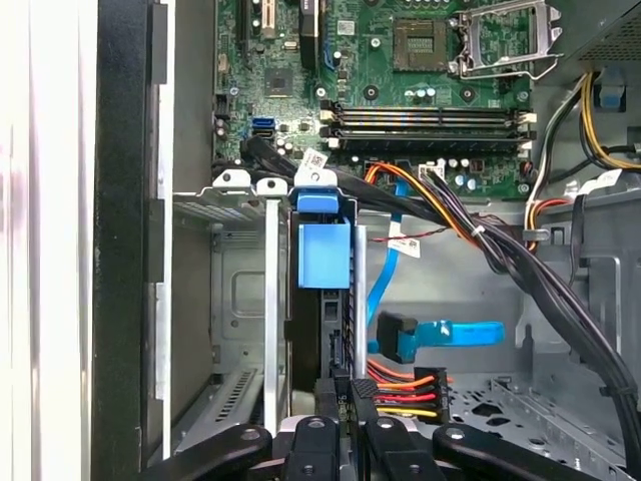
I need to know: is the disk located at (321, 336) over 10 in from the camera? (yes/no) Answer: No.
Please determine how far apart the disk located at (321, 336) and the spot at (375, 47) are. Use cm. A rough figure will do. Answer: 24 cm.
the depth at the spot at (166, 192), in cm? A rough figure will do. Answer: 15 cm.
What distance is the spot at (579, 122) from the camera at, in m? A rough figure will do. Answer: 0.29 m.
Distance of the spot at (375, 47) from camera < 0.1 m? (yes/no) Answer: No.
